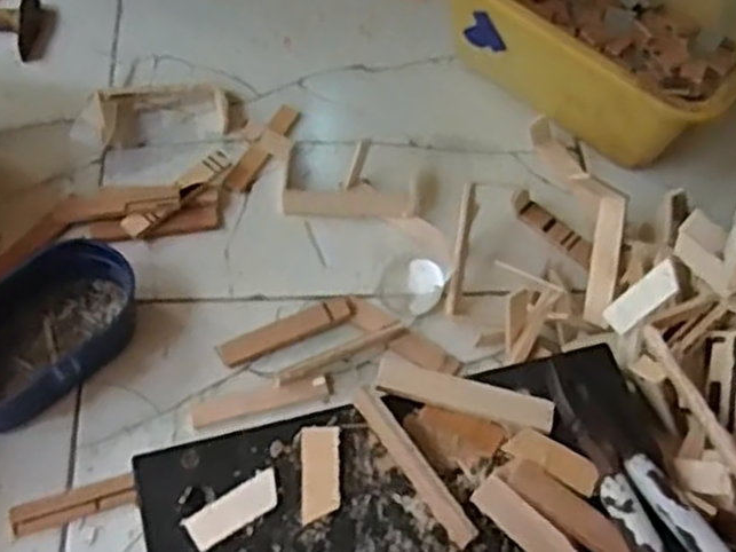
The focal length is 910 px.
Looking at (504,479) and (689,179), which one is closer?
(504,479)

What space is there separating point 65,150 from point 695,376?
0.504 m

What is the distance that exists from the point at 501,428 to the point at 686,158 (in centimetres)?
38.5

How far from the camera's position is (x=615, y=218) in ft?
2.169

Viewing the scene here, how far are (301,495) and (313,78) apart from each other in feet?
1.397

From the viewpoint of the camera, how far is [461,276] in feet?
2.224

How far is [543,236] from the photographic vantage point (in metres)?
0.715

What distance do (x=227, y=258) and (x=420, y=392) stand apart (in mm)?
248

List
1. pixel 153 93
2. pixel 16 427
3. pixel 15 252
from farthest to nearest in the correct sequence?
1. pixel 153 93
2. pixel 15 252
3. pixel 16 427

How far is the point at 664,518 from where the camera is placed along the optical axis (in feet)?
1.544

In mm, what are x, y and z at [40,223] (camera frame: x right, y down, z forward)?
(-250, -40, 689)

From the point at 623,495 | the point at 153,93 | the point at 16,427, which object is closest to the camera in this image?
the point at 623,495

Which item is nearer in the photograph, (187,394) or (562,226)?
(187,394)

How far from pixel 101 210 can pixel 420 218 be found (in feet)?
0.813

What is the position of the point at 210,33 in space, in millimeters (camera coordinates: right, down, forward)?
(-141, -216, 809)

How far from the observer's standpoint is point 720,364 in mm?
535

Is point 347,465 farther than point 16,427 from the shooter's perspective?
No

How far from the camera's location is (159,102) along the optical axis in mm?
763

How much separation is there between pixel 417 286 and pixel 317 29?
275 millimetres

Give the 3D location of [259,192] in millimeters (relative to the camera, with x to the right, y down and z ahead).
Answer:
(-86, -66, 722)

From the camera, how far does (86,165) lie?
728 mm

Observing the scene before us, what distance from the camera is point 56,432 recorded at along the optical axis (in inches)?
24.21

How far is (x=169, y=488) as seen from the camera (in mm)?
470
